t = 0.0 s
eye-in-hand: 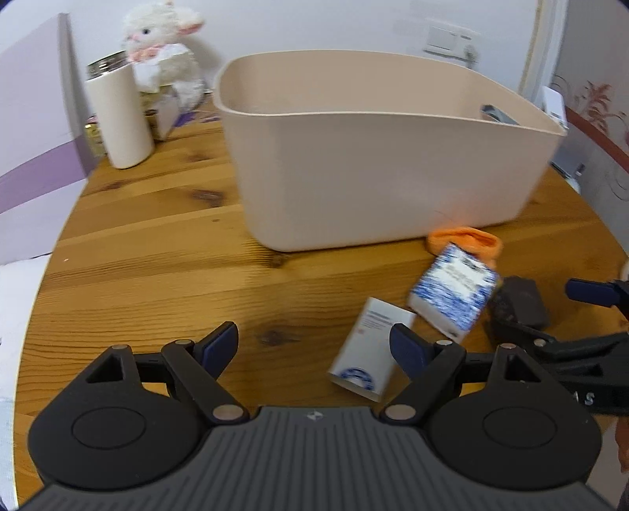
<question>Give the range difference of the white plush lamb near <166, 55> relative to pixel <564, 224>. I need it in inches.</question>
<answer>2.8 inches</answer>
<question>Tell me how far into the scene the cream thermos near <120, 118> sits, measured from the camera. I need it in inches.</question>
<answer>10.5 inches</answer>
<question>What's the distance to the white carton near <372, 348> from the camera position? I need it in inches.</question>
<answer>6.4 inches</answer>
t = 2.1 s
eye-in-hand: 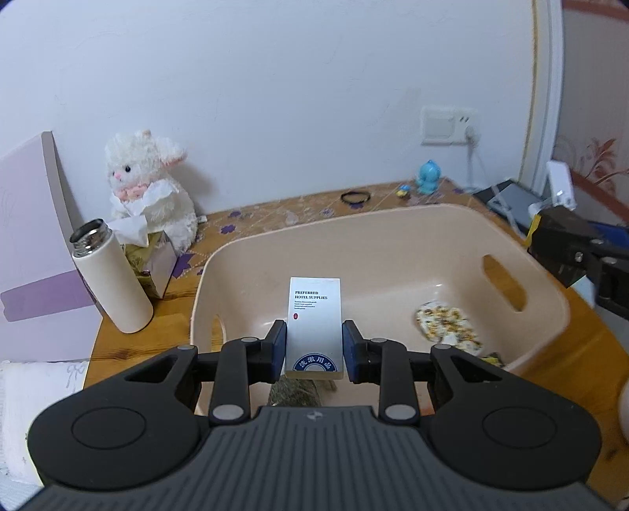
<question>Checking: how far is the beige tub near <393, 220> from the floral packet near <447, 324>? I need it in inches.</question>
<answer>5.1 inches</answer>
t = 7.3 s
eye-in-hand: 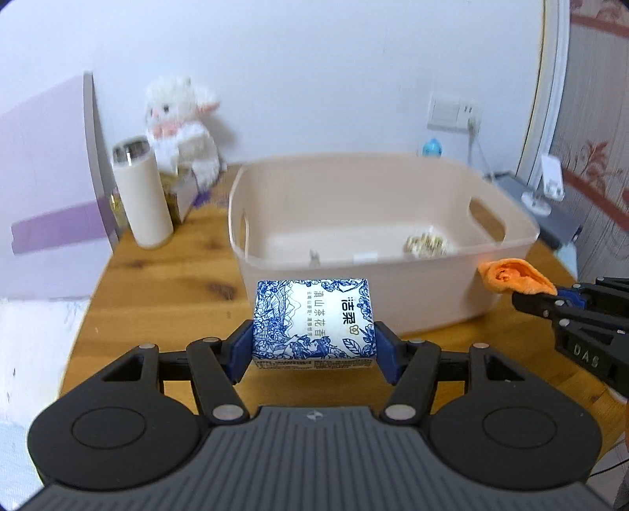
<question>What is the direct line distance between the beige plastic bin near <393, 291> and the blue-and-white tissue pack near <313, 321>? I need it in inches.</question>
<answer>3.6 inches</answer>
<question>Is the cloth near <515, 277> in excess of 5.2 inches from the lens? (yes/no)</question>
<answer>yes</answer>
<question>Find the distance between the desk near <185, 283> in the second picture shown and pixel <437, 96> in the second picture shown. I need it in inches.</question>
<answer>24.4 inches</answer>
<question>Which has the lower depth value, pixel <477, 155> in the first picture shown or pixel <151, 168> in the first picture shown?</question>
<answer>pixel <477, 155> in the first picture shown</answer>
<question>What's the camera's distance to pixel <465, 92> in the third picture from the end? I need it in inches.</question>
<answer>11.7 inches</answer>
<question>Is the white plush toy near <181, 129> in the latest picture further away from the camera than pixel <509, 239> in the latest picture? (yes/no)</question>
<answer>yes</answer>
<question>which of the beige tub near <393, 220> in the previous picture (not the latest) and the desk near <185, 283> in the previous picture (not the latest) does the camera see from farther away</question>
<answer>the desk</answer>
